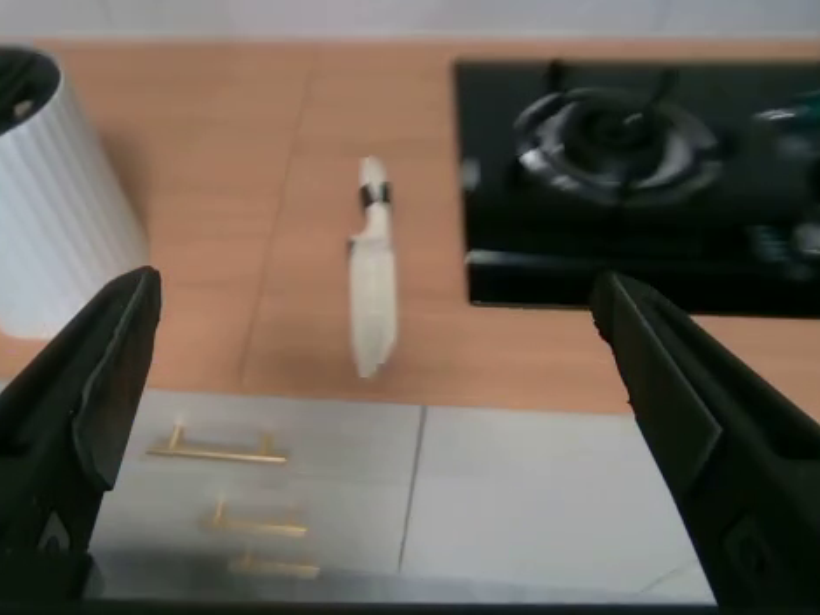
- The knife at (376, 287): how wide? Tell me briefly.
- That'd be about 4.2 cm.
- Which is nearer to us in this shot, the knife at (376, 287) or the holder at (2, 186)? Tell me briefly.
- The holder is nearer.
